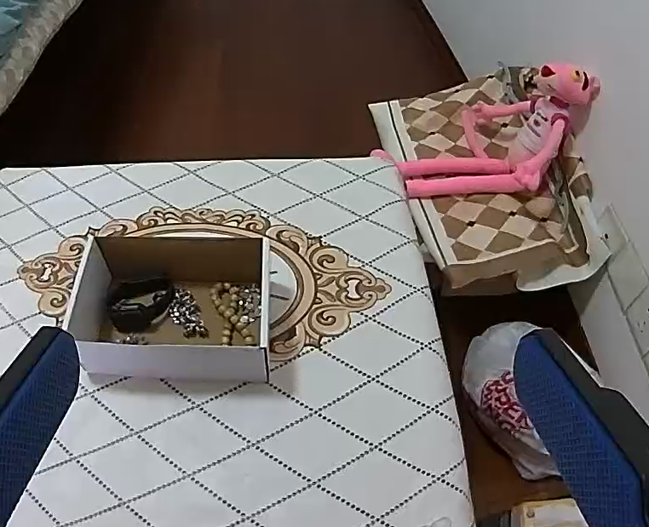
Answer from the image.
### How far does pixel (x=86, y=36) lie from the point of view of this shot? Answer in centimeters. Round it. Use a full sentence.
The depth of pixel (x=86, y=36) is 170 cm.

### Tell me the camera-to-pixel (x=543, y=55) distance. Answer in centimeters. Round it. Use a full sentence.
Pixel (x=543, y=55) has a depth from the camera of 99 cm.

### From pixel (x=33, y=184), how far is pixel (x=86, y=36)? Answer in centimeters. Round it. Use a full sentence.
From pixel (x=33, y=184) to pixel (x=86, y=36) it is 141 cm.

